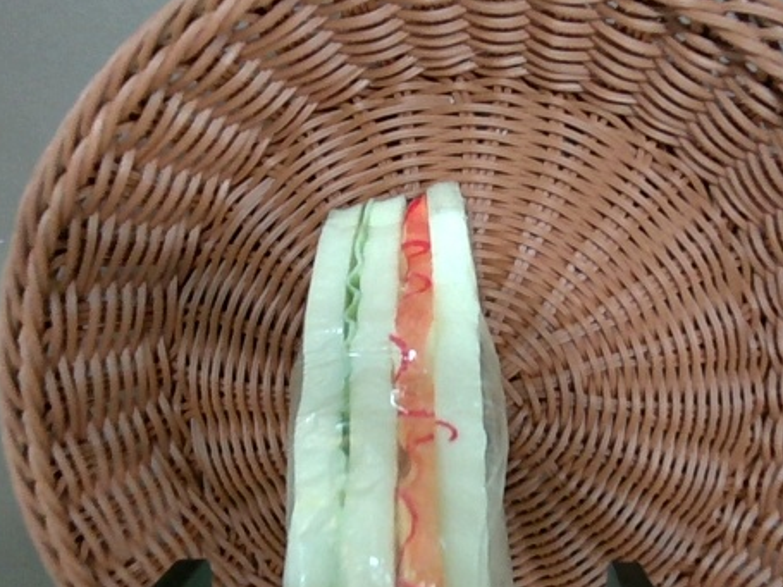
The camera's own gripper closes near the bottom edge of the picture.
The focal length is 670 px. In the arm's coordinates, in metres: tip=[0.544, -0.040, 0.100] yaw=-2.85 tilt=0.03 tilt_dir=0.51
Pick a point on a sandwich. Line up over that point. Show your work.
Sandwich: at (400, 453)
Where the gripper would land: (414, 572)
Error right in the image ≈ -0.003 m
Error up in the image ≈ 0.028 m
Image right, in the arm's axes = (cos(yaw), sin(yaw)) = (cos(-2.85), sin(-2.85)) = (-0.958, -0.287)
Image up, in the arm's axes = (-sin(yaw), cos(yaw)) = (0.287, -0.958)
Move = error right · image right + error up · image up = -0.003 · (-0.958, -0.287) + 0.028 · (0.287, -0.958) = (0.011, -0.026) m
Target = tip + move = (0.544, -0.040) + (0.011, -0.026) = (0.555, -0.066) m
Length of the move = √(0.011² + (-0.026)²) = 0.028 m
Lined up to begin with (within 0.02 m)? 0.028 ≥ 0.02, so no
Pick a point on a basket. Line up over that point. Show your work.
Basket: at (718, 281)
Where the gripper would land: (414, 572)
Error right in the image ≈ 0.101 m
Error up in the image ≈ 0.065 m
Image right, in the arm's axes = (cos(yaw), sin(yaw)) = (cos(-2.85), sin(-2.85)) = (-0.958, -0.287)
Image up, in the arm's axes = (-sin(yaw), cos(yaw)) = (0.287, -0.958)
Move = error right · image right + error up · image up = 0.101 · (-0.958, -0.287) + 0.065 · (0.287, -0.958) = (-0.078, -0.091) m
Target = tip + move = (0.544, -0.040) + (-0.078, -0.091) = (0.466, -0.131) m
Length of the move = √((-0.078)² + (-0.091)²) = 0.120 m
Lined up to begin with (within 0.02 m)? 0.120 ≥ 0.02, so no
